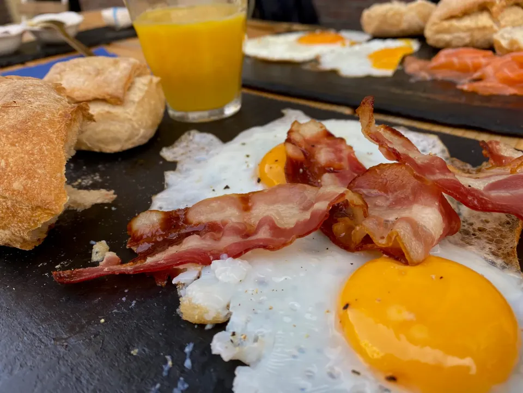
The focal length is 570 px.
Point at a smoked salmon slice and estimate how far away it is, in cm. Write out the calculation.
Location: (449, 64)
Endpoints: (405, 71), (496, 57)
Span in the image = sqrt((496 - 405)^2 + (71 - 57)^2) = 92 px
Real span: about 8.8 cm
Depth = focal length * real span / span in the image = 570 * 8.8 / 92 = 54.5 cm
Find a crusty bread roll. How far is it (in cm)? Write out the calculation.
Location: (113, 100)
Endpoints: (64, 61), (152, 135)
Span in the image = sqrt((152 - 64)^2 + (135 - 61)^2) = 115 px
Real span: about 8.5 cm
Depth = focal length * real span / span in the image = 570 * 8.5 / 115 = 42.1 cm
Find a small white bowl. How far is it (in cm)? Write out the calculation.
Location: (53, 34)
Endpoints: (31, 32), (83, 19)
Span in the image = sqrt((83 - 31)^2 + (32 - 19)^2) = 54 px
Real span: about 6.5 cm
Depth = focal length * real span / span in the image = 570 * 6.5 / 54 = 68.6 cm
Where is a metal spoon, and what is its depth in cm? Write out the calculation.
Location: (64, 35)
Endpoints: (29, 21), (95, 55)
Span in the image = sqrt((95 - 29)^2 + (55 - 21)^2) = 74 px
Real span: about 6.9 cm
Depth = focal length * real span / span in the image = 570 * 6.9 / 74 = 53.1 cm
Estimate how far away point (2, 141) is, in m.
0.34
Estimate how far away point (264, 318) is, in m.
0.29
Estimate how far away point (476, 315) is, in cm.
27.5
